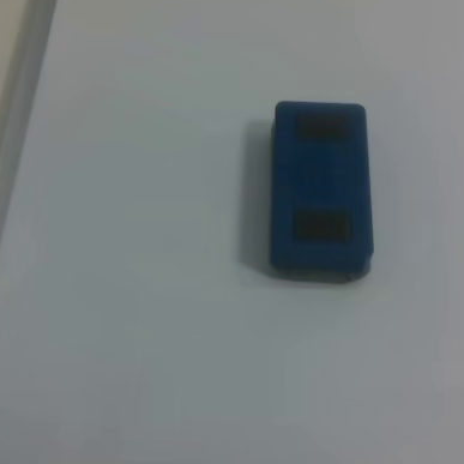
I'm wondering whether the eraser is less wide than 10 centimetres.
Yes.

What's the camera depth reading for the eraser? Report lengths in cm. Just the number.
41.9

